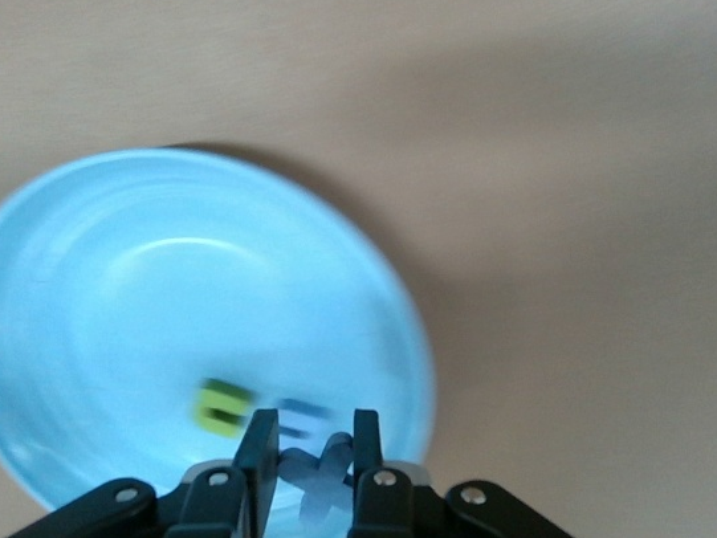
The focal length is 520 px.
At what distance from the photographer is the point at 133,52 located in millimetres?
191

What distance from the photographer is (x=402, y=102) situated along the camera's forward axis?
0.19 metres

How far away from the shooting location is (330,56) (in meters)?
0.19

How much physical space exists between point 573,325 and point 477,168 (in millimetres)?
78

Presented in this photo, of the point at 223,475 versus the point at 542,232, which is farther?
the point at 542,232

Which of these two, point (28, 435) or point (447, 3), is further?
point (28, 435)

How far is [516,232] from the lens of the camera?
20.4 cm

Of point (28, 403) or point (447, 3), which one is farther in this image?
point (28, 403)

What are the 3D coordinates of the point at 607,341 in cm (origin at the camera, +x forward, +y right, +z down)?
(21.6, 10.4, 3.0)

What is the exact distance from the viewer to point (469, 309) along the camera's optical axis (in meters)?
0.21

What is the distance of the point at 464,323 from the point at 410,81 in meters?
0.10

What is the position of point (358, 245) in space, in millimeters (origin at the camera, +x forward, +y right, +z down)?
(183, 0, -8)

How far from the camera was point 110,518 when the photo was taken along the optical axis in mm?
101

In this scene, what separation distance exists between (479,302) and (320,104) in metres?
0.10

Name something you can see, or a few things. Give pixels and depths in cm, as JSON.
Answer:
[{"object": "blue plate", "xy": [157, 298], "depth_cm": 21.9}, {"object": "green letter", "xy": [224, 407], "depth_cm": 22.4}, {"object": "blurred blue letter", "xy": [302, 414], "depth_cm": 22.5}]

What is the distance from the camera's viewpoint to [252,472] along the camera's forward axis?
0.12 m

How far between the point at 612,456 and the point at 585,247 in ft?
0.34

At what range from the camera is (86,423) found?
24.0 cm
